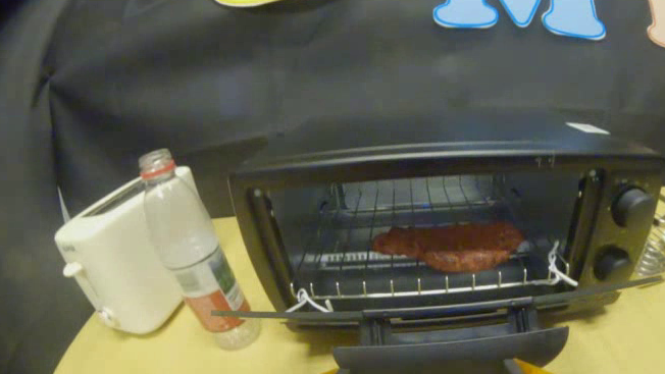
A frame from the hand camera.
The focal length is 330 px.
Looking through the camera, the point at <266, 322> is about 32.0 cm away.
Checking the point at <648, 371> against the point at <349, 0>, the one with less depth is the point at <648, 371>.
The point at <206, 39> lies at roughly 55.1 cm from the camera.
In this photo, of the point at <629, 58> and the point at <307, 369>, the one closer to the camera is the point at <307, 369>.
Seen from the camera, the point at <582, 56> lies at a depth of 44.2 cm.
